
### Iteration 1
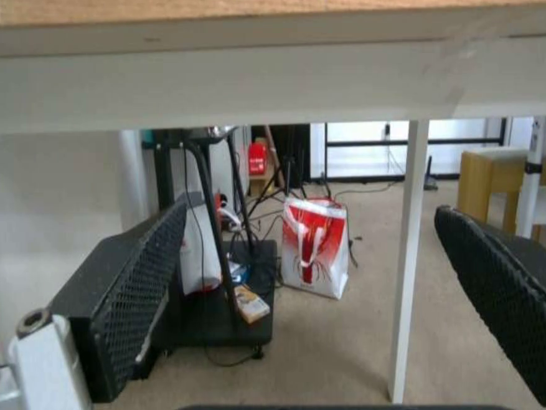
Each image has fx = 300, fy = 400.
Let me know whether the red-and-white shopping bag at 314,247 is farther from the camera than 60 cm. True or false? true
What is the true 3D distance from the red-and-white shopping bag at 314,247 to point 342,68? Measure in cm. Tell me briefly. approx 111.4 cm
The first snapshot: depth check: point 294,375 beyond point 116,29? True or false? true
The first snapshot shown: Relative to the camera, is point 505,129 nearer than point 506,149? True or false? false

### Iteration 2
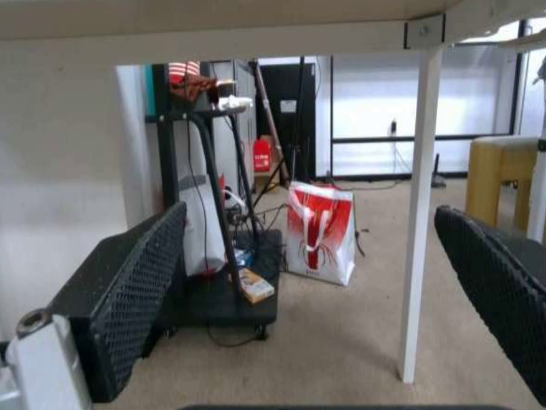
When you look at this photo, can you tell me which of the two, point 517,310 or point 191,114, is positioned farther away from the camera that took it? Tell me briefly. I think point 191,114.

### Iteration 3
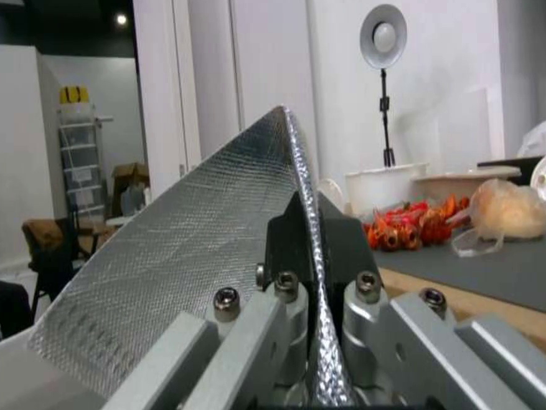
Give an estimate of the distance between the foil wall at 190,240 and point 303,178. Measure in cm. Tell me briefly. It comes to 7.8 cm.
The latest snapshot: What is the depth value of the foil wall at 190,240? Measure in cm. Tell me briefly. Looks like 17.5 cm.
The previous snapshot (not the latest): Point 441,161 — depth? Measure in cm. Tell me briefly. Somewhere near 283.5 cm.

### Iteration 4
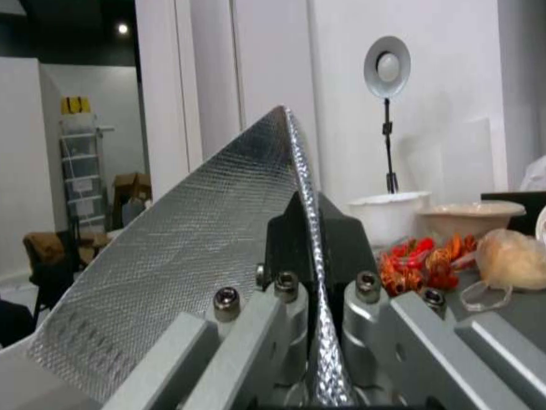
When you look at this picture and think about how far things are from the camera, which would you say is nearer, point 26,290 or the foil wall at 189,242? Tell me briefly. The closer one is the foil wall at 189,242.
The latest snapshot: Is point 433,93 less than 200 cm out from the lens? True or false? true
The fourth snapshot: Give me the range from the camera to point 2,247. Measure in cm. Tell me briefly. I'd say 270.1 cm.
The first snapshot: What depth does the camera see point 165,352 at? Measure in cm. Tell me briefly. It's about 111.0 cm away.
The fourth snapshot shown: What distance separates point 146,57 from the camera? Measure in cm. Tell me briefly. The camera is 129.0 cm from point 146,57.
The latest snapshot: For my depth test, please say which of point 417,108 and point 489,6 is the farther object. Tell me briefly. Probably point 417,108.
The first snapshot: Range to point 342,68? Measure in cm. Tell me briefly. It's roughly 22.7 cm from the lens.
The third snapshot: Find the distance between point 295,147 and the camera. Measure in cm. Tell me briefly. Looks like 14.5 cm.
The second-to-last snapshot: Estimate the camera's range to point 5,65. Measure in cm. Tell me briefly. Close to 275.5 cm.
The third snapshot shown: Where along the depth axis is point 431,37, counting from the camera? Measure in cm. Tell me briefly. I'd say 95.4 cm.
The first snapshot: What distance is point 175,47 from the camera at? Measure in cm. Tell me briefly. Close to 21.3 cm.
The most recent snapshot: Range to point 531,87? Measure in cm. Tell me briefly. The depth is 82.1 cm.
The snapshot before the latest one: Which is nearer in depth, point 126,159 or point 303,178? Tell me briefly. Point 303,178, it seems.
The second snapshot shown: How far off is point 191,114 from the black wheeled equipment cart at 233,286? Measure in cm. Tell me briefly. Estimated: 45.6 cm.
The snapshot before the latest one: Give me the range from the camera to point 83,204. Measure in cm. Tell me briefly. Maybe 340.2 cm.
